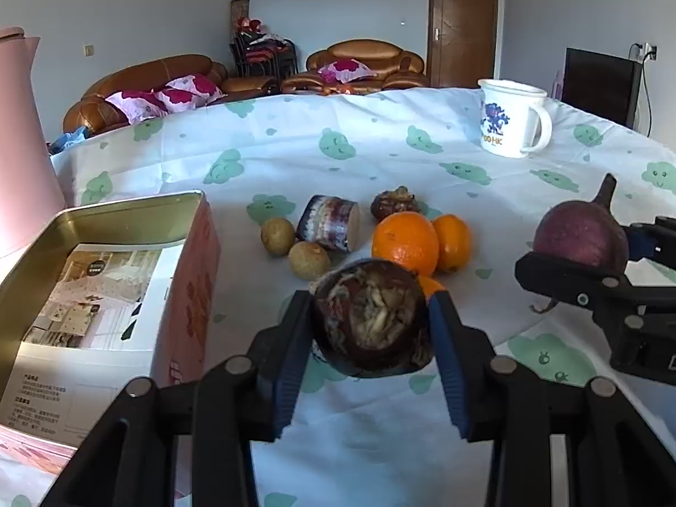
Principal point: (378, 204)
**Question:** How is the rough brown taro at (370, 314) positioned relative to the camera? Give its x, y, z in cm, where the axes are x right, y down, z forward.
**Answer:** (0.0, 3.1, 10.2)

